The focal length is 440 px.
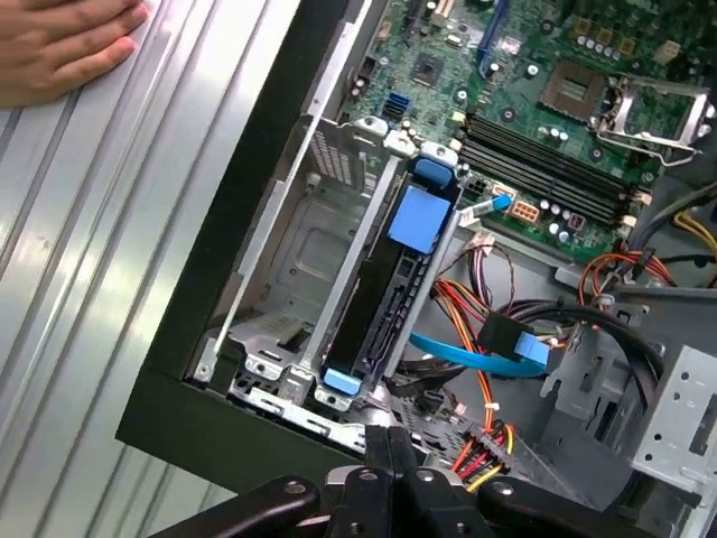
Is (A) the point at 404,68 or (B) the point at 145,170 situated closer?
(A) the point at 404,68

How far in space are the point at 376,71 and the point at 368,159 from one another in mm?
141

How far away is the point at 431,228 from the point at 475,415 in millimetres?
219

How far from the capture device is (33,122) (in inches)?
14.70

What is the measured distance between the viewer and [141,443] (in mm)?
195

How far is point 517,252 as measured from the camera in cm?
36.2

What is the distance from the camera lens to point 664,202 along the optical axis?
35.9cm

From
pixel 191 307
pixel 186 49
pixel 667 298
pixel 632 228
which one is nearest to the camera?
pixel 191 307

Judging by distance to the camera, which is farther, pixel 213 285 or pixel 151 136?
pixel 151 136

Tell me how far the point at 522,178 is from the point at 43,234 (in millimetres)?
401

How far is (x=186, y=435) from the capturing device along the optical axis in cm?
19.4

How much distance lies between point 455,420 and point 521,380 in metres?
0.075

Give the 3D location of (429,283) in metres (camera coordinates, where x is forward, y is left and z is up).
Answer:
(0.220, -0.035, -0.004)

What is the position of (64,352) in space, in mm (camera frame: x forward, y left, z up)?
(377, 253, -67)

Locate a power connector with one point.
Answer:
[477,450]

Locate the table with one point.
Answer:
[91, 279]

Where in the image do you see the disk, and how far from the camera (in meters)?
[375, 298], 0.213 meters

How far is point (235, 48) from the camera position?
14.70 inches

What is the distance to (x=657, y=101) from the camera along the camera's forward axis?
1.145ft

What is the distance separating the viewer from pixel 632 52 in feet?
1.146
